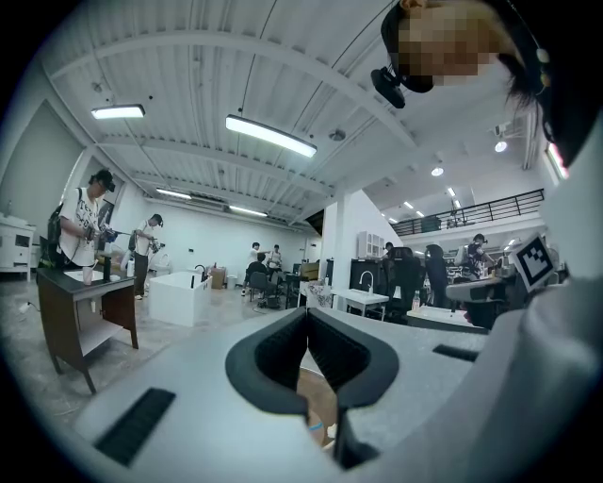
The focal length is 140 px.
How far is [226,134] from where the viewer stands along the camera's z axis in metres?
1.724

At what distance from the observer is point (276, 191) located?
3.487 metres

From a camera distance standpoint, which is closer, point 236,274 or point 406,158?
point 406,158

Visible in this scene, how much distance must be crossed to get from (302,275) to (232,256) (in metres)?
2.616

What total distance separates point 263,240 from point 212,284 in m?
2.215

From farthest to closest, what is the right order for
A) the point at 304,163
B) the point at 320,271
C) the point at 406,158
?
the point at 320,271
the point at 304,163
the point at 406,158

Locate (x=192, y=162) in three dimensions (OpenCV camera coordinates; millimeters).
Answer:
(-2329, -1602, 2330)

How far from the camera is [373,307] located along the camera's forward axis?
1.547 meters

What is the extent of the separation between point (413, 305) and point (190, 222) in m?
5.630

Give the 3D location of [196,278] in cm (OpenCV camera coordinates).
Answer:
(-178.4, 67.0, 199.8)

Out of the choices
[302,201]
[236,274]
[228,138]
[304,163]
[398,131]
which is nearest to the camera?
[398,131]

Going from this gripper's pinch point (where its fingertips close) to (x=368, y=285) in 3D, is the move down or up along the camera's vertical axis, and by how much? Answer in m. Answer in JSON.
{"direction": "down", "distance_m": 0.583}

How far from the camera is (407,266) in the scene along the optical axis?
150.0 centimetres

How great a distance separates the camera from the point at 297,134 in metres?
1.734

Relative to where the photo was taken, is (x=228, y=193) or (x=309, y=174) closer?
(x=309, y=174)

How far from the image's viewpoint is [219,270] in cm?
388.1

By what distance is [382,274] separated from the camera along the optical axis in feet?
6.271

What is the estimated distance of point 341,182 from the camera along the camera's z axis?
105.99 inches

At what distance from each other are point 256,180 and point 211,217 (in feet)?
8.041

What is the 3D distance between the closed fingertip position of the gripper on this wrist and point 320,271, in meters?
3.125

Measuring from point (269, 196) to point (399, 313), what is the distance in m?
3.775

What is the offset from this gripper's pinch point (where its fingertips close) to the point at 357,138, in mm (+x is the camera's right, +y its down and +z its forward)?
(740, -1442, 1541)

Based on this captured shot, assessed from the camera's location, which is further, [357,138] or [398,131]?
[357,138]

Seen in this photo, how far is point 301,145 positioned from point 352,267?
1.990 m

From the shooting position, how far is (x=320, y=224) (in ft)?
14.258

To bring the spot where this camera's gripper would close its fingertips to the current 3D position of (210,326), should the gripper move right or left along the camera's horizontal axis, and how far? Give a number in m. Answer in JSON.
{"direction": "left", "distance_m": 1.326}

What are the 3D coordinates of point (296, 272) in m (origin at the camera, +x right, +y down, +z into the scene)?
(-0.203, 0.968, 4.030)
